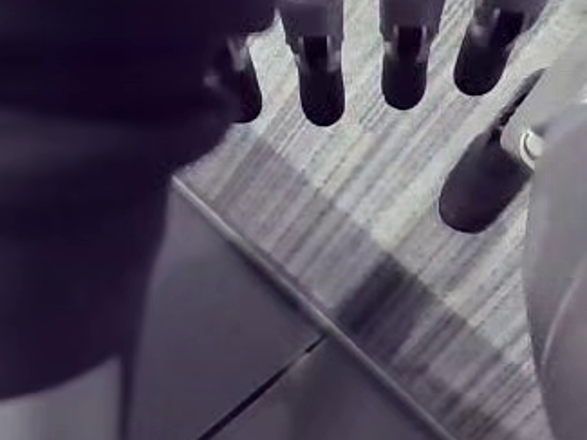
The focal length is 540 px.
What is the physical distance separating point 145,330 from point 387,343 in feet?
1.27

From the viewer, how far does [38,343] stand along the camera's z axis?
6.3 centimetres

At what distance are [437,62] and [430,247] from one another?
197mm

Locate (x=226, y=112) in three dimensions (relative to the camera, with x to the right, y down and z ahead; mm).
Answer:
(-8, -13, 68)

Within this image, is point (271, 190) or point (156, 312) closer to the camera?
point (156, 312)

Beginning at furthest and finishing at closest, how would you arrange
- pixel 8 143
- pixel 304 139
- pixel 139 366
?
1. pixel 304 139
2. pixel 139 366
3. pixel 8 143

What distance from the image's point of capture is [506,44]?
0.15 m

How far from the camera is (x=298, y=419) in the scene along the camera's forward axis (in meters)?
0.29

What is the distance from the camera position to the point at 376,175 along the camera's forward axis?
59.0 centimetres

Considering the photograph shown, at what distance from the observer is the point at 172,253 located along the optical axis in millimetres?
339

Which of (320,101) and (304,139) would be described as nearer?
(320,101)

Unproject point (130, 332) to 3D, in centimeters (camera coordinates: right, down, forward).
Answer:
(-2.2, 1.6, 7.8)

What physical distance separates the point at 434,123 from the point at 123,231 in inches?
21.09

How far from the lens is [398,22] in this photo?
14.5 centimetres

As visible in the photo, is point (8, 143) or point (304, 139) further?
point (304, 139)

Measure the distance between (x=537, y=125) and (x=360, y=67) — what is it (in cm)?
28.7

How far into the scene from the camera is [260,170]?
633 mm

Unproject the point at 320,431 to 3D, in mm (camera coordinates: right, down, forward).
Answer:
(15, 113, 292)

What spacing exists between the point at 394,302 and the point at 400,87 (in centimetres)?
44.5

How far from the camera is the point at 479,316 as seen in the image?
572 millimetres

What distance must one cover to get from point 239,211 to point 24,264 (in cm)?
58.9

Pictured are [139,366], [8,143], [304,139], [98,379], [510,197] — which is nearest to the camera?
[8,143]

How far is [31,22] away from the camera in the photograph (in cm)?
4.7
